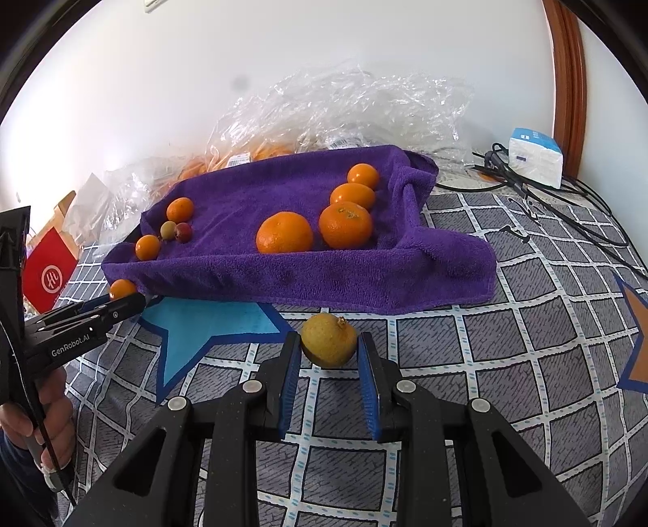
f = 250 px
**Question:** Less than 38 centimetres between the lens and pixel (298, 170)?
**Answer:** Yes

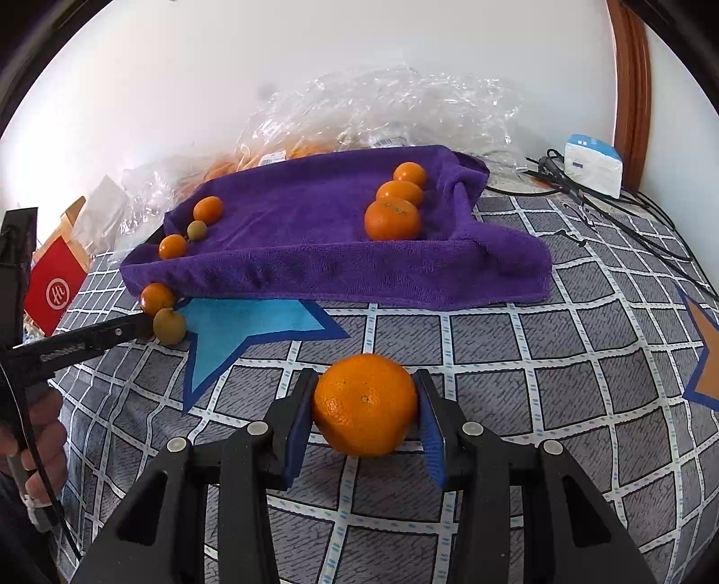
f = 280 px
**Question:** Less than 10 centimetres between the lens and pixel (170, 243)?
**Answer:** No

